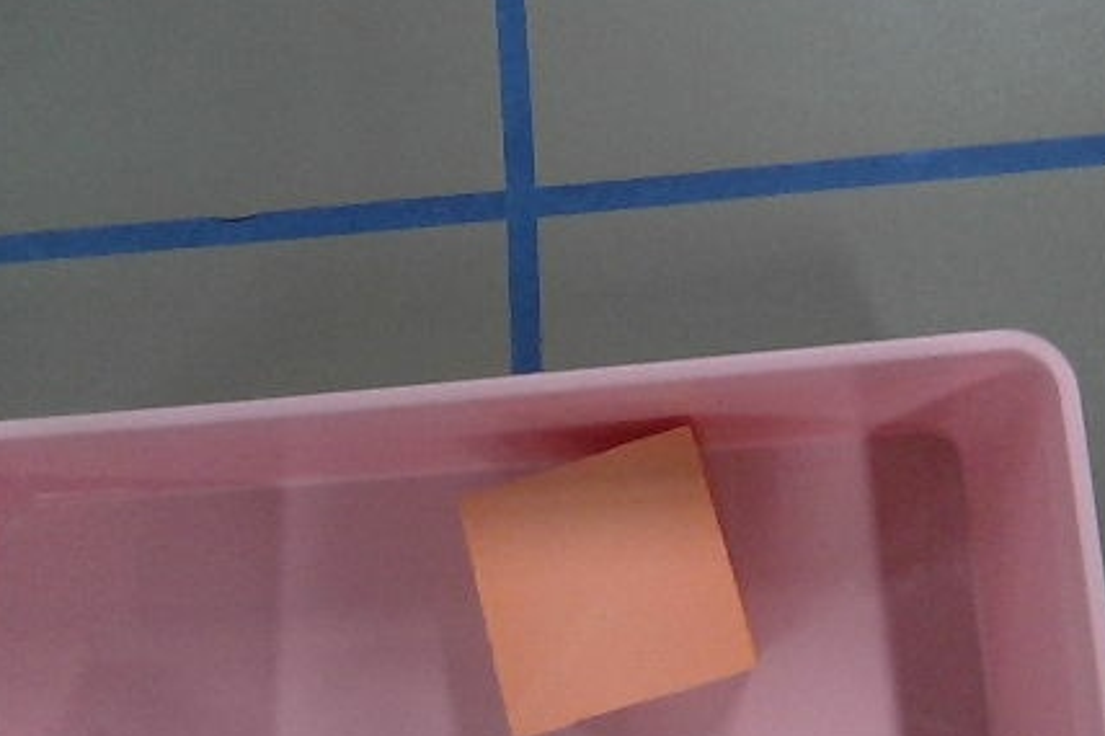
lens-to-orange block distance	29.7 cm
the orange block_width	6.2 cm
